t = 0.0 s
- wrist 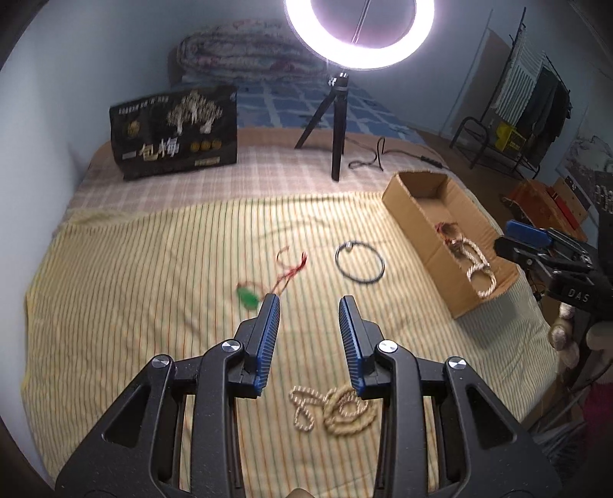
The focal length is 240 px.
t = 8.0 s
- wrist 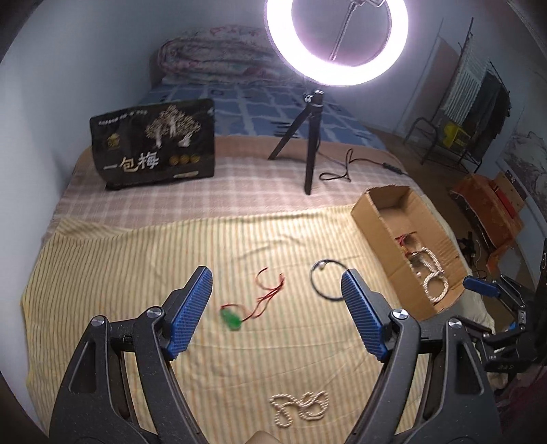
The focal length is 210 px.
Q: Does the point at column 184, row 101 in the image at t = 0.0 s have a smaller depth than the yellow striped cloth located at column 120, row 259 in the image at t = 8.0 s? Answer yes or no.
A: no
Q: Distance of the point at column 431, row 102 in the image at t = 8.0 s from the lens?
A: about 1.576 m
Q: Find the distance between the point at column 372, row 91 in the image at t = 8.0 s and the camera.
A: about 1.521 m
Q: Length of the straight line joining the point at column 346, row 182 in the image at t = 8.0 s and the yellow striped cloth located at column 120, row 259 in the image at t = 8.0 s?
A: about 0.481 m
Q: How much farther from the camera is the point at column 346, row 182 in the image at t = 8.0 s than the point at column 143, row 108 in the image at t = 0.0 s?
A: 0.201 m
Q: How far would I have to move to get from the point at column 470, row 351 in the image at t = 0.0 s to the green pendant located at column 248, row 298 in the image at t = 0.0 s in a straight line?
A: about 0.317 m
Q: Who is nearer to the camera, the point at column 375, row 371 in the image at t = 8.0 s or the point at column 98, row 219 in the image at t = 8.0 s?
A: the point at column 375, row 371 in the image at t = 8.0 s
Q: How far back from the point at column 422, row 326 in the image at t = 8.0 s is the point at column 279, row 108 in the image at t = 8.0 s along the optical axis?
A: about 0.702 m
